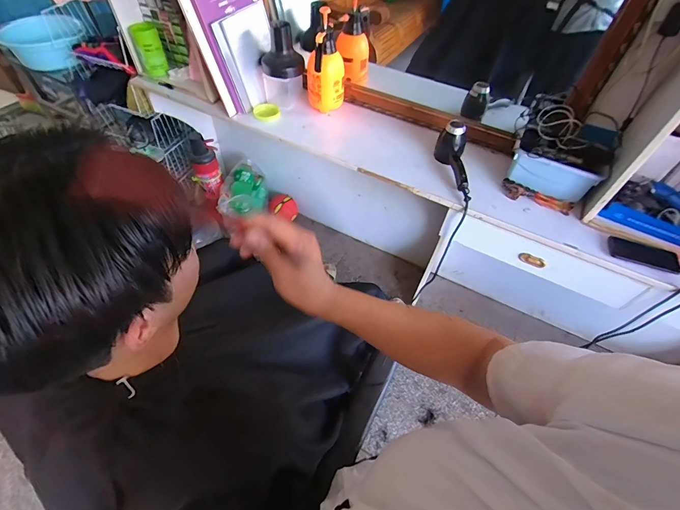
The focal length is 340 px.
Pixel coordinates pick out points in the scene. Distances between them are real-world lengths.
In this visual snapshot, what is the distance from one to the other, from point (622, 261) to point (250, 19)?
1.365 meters

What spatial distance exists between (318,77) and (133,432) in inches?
43.33

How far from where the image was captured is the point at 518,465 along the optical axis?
0.212 meters

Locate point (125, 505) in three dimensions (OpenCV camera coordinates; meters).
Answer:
(-0.258, 0.300, 0.403)

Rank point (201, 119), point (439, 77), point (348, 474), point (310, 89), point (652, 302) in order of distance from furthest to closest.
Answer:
point (201, 119)
point (439, 77)
point (310, 89)
point (652, 302)
point (348, 474)

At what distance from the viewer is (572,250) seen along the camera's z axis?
2.927 ft

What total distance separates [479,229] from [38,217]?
983mm

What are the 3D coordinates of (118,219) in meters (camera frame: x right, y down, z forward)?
(-0.167, -0.027, 0.254)

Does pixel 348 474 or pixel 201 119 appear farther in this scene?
pixel 201 119

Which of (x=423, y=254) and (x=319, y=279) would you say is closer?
(x=319, y=279)

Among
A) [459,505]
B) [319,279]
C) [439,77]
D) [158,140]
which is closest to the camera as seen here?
[459,505]

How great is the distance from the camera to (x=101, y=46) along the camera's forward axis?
1.334 m

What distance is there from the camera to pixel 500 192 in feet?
3.284

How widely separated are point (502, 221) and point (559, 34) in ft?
4.467

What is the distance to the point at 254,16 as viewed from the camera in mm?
1179

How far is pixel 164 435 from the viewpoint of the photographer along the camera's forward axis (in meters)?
0.397

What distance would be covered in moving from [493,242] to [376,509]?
0.893m

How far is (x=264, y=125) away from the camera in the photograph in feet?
3.863

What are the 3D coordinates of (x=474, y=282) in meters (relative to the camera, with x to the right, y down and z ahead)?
(0.640, 0.132, 1.599)

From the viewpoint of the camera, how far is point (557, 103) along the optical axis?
98.7 centimetres

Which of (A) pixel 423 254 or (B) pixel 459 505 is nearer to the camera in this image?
(B) pixel 459 505

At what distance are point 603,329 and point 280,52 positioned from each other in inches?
63.69

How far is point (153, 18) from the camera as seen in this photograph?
122.7 centimetres
